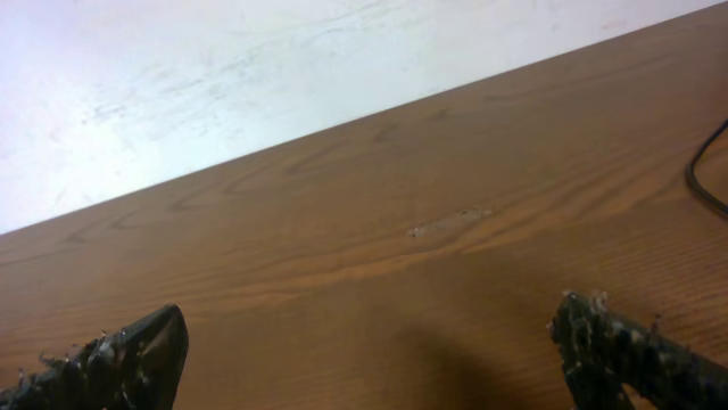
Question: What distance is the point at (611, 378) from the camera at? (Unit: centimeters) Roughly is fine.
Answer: around 7cm

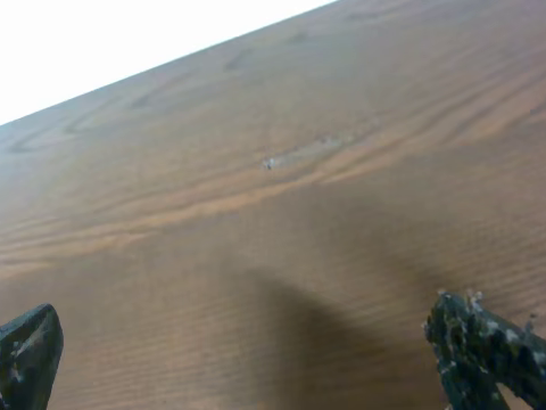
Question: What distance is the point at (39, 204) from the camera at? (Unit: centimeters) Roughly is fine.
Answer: around 38cm

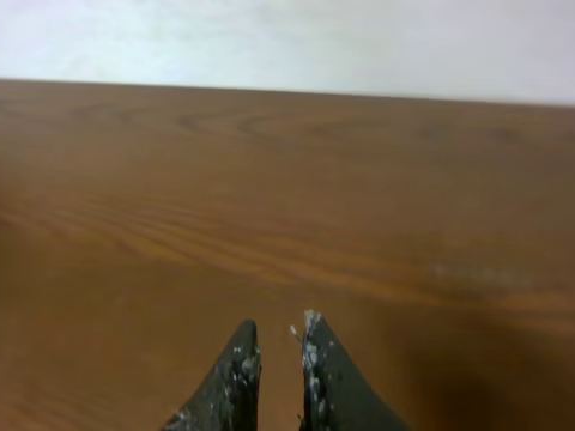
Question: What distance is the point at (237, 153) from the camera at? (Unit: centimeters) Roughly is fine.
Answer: around 49cm

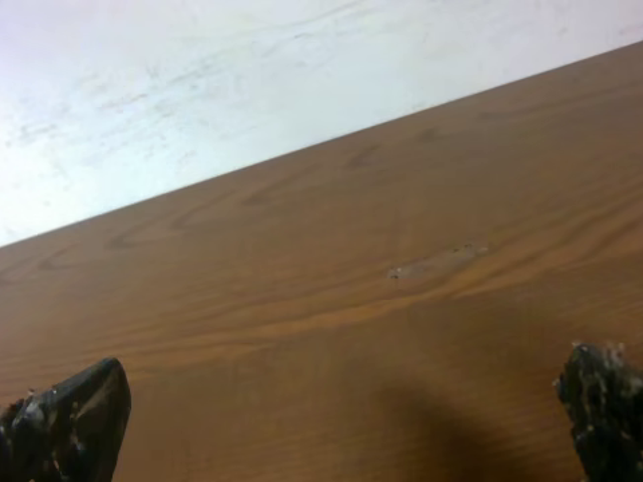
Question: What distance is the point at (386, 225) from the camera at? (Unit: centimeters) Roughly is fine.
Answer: around 41cm

